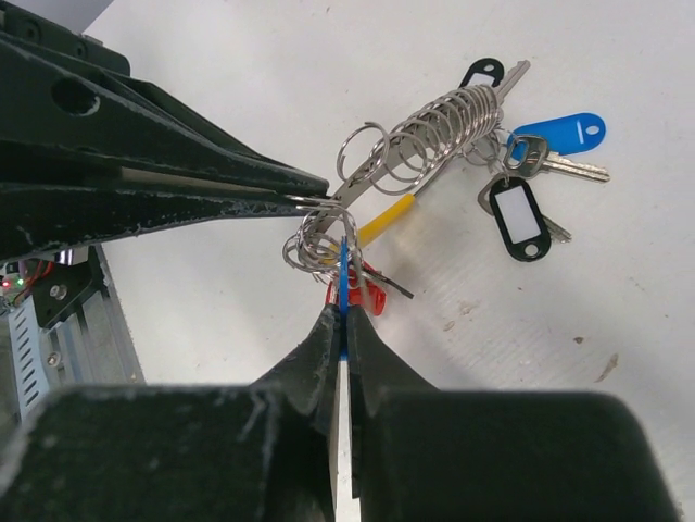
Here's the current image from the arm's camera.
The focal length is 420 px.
> If the yellow tag at pixel (x=380, y=223) were pushed straight toward the black tag at pixel (x=516, y=218), which way would it move from the camera's view, right or left?
right
> If a pan meant to centre the black tag at pixel (x=516, y=218) went the right way but far too far, which edge of the view would the black tag at pixel (x=516, y=218) drift toward, left or right?
left
